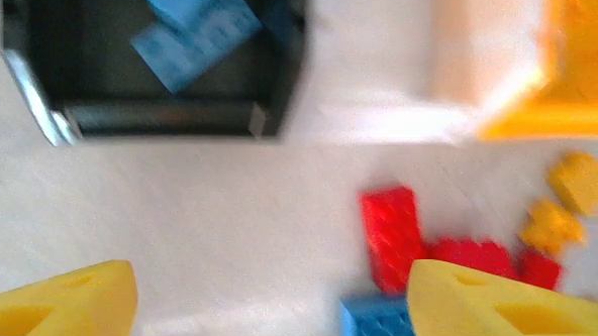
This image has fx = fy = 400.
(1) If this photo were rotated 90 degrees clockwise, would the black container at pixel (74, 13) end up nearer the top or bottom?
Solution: Top.
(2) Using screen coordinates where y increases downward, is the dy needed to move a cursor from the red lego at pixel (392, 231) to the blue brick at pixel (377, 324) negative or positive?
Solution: Positive.
